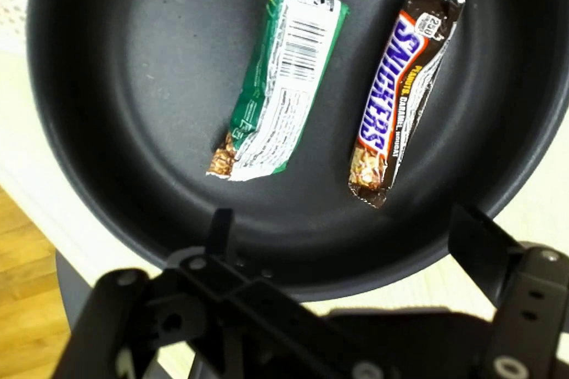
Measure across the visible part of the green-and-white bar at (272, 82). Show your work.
Real span ~ 4.4 cm
Edges: (246, 73), (315, 97)
Span in the image = sqrt((315 - 246)**2 + (97 - 73)**2) = 73 px
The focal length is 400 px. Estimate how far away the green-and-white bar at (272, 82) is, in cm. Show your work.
Distance from the camera = focal length * real span / span in the image = 400 * 4.4 / 73 = 24.1 cm
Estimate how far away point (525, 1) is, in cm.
22.2
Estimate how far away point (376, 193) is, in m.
0.27
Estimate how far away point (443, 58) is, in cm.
25.9
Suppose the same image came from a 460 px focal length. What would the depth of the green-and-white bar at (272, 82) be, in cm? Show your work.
Distance from the camera = focal length * real span / span in the image = 460 * 4.4 / 73 = 27.7 cm
